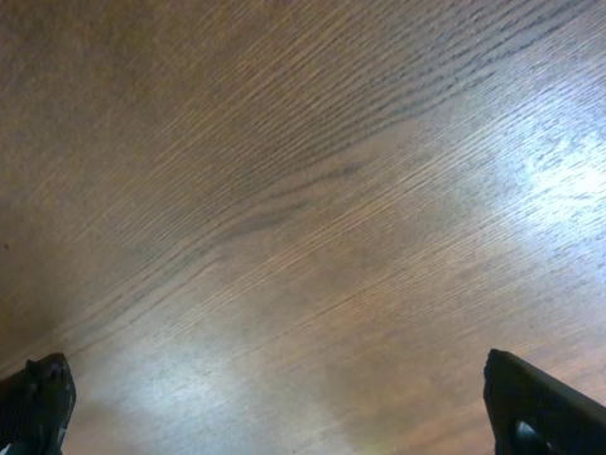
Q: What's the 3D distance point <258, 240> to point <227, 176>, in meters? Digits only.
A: 0.045
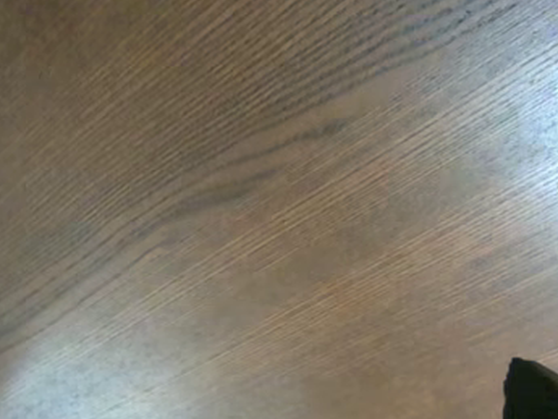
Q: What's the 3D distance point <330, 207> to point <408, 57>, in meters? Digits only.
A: 0.074
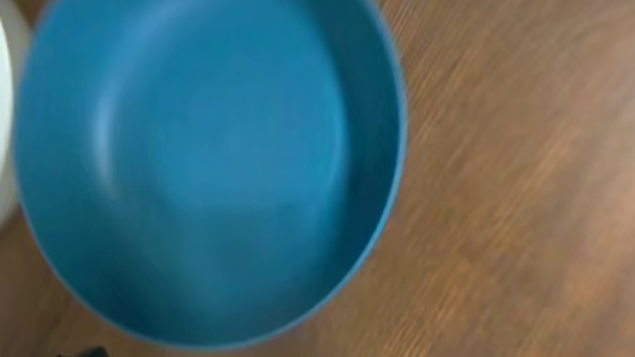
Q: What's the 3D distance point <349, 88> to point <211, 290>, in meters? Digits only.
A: 0.131
